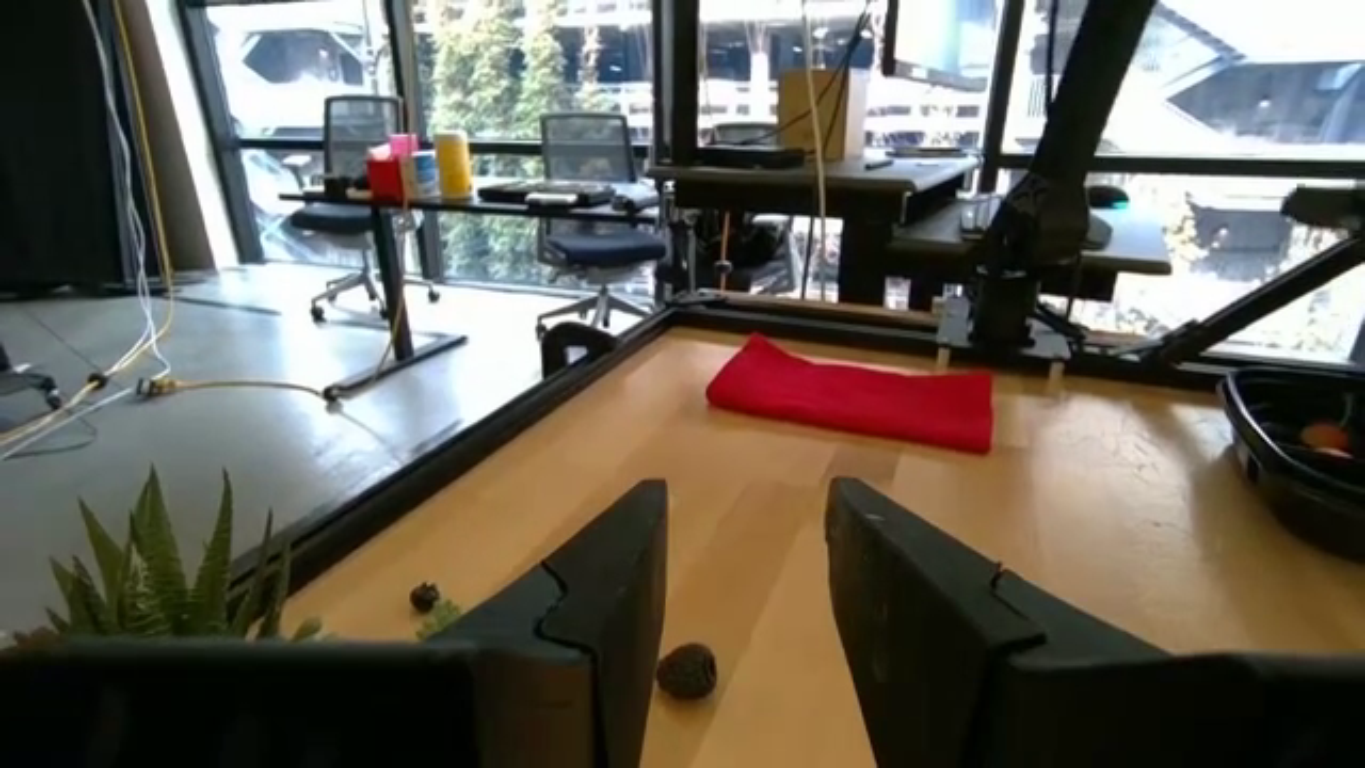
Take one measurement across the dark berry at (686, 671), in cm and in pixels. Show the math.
Real size ≈ 2.3 cm
Opposite edges: (686, 645), (686, 698)
Size in pixels = 698 − 645 = 53 px
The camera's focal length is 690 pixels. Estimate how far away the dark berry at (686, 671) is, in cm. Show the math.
Distance from the camera = focal length × real size ÷ size in pixels = 690 × 2.3 ÷ 53 = 29.9 cm
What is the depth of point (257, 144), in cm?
402.1
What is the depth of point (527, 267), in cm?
382.7
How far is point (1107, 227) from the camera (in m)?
1.044
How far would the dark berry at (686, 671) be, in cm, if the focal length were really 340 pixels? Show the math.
Distance from the camera = focal length × real size ÷ size in pixels = 340 × 2.3 ÷ 53 = 14.8 cm
